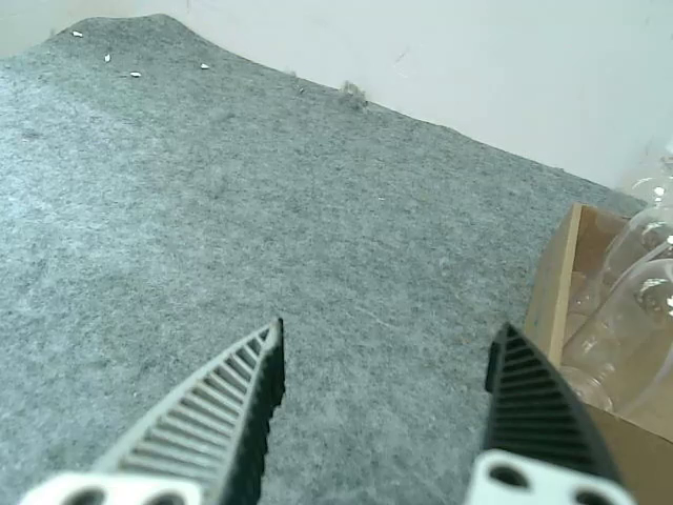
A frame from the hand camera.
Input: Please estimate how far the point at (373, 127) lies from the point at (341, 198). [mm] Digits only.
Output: 124
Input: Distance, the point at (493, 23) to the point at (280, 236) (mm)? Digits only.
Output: 298
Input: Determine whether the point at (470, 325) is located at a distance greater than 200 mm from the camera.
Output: yes
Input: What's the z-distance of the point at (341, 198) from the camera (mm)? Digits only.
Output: 394
